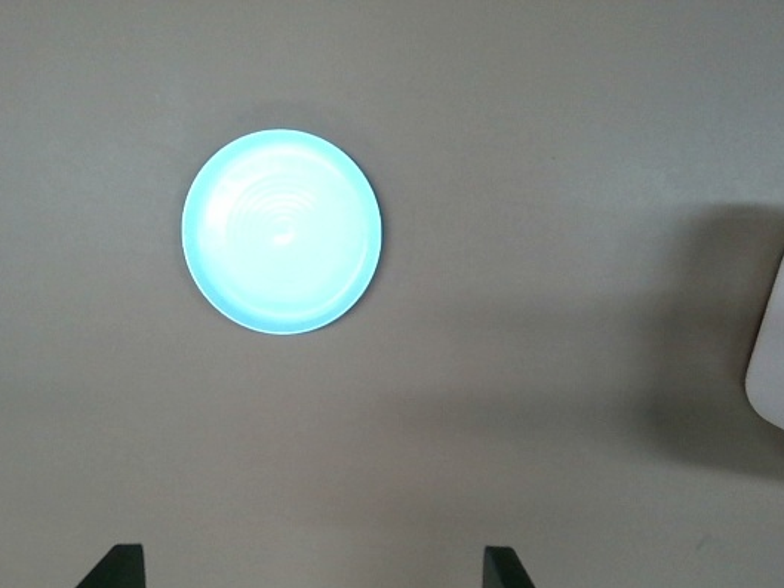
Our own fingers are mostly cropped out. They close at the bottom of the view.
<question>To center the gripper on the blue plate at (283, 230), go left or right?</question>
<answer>Confirmed: left.</answer>
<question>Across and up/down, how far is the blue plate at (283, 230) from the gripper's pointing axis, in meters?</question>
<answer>Shift 0.053 meters to the left and 0.153 meters up.</answer>
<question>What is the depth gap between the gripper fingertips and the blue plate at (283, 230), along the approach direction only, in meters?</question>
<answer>Roughly 0.396 meters ahead of the tips.</answer>
